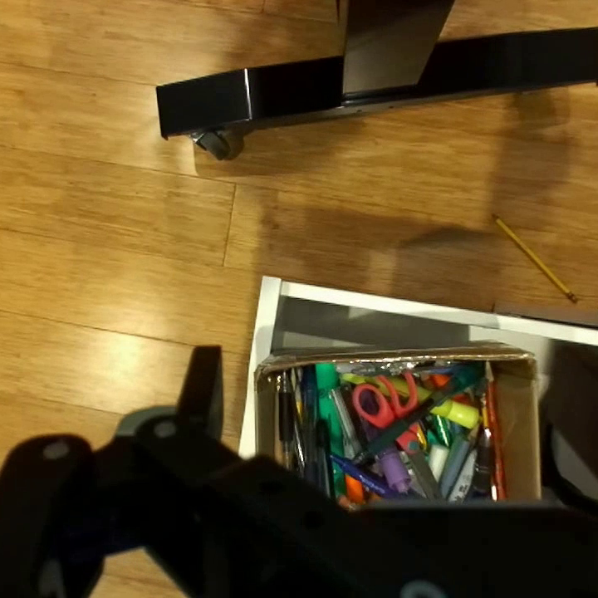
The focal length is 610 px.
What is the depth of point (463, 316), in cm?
51.9
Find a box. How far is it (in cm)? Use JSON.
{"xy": [514, 366], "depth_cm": 45.7}
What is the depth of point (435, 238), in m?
0.97
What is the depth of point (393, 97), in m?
0.84
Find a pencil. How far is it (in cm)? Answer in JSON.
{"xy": [499, 223], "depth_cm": 95.6}
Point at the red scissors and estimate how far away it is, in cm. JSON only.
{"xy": [389, 412], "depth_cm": 47.8}
